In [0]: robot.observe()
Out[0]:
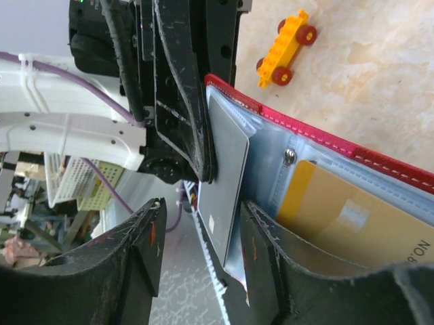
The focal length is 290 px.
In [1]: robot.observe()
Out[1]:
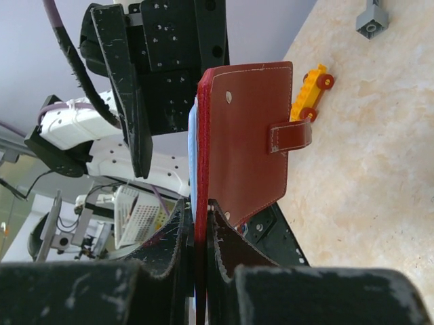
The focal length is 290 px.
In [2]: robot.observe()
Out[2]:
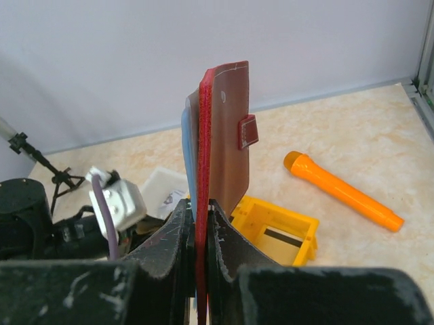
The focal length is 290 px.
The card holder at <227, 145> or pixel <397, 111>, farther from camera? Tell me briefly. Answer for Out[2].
Pixel <397, 111> is more distant.
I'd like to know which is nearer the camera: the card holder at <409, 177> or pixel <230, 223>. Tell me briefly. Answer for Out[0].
That's the card holder at <409, 177>.
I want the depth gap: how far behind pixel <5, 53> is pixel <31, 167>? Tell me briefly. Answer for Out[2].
Pixel <31, 167> is 28.6 centimeters farther back.
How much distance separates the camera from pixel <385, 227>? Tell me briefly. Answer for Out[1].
It's roughly 34.5 centimeters from the lens.
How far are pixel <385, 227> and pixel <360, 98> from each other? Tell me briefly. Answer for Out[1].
They're about 20.6 centimeters apart.
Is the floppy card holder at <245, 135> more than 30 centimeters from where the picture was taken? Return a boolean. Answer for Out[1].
False
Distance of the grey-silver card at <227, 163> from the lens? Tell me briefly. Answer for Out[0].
Estimated at 15.0 centimeters.
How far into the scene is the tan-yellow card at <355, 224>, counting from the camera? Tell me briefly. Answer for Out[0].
Its depth is about 9.9 centimeters.
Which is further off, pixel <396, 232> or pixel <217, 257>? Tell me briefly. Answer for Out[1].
Pixel <396, 232> lies farther out.
